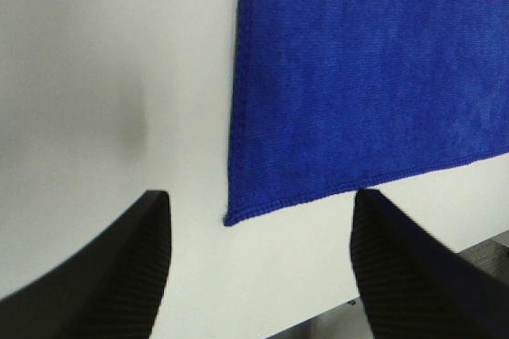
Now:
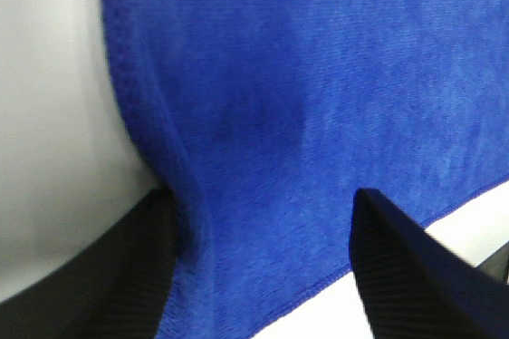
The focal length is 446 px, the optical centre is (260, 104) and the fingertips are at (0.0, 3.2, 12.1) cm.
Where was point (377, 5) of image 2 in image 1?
out of view
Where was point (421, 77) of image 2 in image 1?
[466, 19]
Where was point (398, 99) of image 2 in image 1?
[447, 33]
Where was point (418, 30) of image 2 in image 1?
out of view
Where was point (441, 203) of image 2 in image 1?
[482, 144]
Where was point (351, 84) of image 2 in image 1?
[410, 9]
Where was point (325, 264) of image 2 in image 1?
[384, 162]
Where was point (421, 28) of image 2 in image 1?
out of view
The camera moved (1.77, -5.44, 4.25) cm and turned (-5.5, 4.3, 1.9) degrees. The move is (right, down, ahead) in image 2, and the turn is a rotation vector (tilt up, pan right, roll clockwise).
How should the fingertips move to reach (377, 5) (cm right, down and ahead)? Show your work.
Same point in image 1: out of view, so can't triangulate
Depth: about 14.6 cm
Right of the camera = (x - centre x) * depth / focal length = (377 - 260) * 14.6 / 446 = 3.8 cm
Down from the camera = (y - centre y) * depth / focal length = (5 - 104) * 14.6 / 446 = -3.2 cm
From the fingertips = (right, down, depth) - fingertips = (3.8, -3.2, 14.6) - (0.0, 3.2, 12.1) = (3.8, -6.4, 2.5) cm
Would closing now pinch that exact spot? no
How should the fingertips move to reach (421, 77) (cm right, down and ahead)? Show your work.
Same point in image 1: (466, 19)
Lens distortion: small
Corrected for the turn = (466, 19) rotated by (5.5, -4.3, -1.9) degrees = (427, -29)
Disparity in y = -29 - 77 = -106 px
Pixels from centre = -29 - 104 = -133 px
Depth = (focal length * move down - pixels from centre * move ahead) / disparity = (446 * (-5.44) - (-133) * 4.25) / (-106) = (-2426.24 - (-565.25)) / (-106) = -1860.99 / (-106) = 17.6 cm
Right of the camera = (x - centre x) * depth / focal length = (421 - 260) * 17.6 / 446 = 6.4 cm
Down from the camera = (y - centre y) * depth / focal length = (77 - 104) * 17.6 / 446 = -1.1 cm
From the fingertips = (right, down, depth) - fingertips = (6.4, -1.1, 17.6) - (0.0, 3.2, 12.1) = (6.4, -4.3, 5.5) cm
Would closing now pinch that exact spot? no
